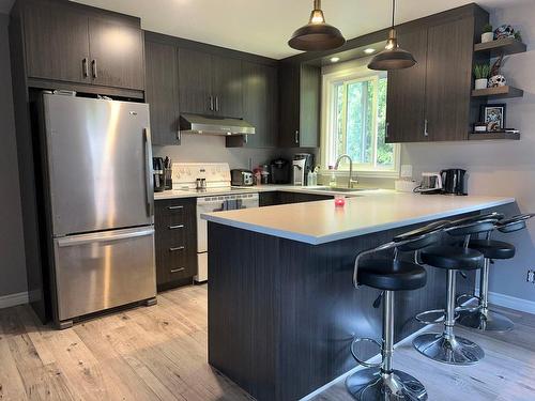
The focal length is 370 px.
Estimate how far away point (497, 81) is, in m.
2.908
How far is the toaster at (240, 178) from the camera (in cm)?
454.7
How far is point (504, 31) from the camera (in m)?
2.920
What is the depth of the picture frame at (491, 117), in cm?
304.5
